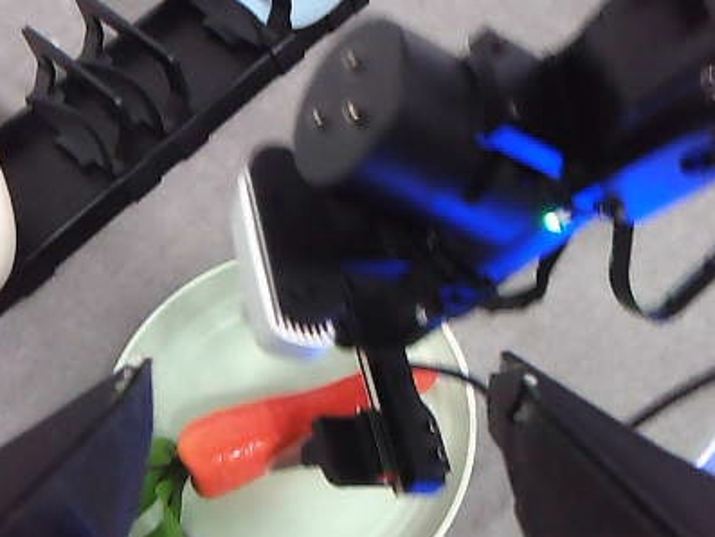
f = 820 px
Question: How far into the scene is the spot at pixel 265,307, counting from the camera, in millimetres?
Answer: 273 millimetres

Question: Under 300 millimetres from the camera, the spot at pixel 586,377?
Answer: no

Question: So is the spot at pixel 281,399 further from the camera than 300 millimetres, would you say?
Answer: yes

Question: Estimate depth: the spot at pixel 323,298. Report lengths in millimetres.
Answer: 283 millimetres

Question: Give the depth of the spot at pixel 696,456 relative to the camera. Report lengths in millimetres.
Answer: 433 millimetres

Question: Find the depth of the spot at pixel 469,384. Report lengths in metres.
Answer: 0.425 metres

